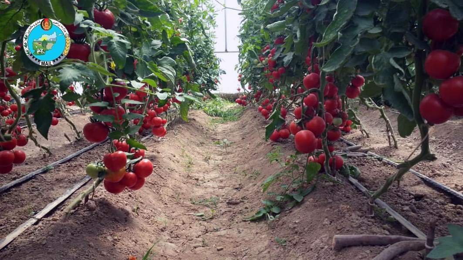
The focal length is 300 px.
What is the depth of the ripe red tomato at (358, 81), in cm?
158.3
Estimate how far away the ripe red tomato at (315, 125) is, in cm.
152.7
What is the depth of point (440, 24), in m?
0.883
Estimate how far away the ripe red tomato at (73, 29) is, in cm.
116.9
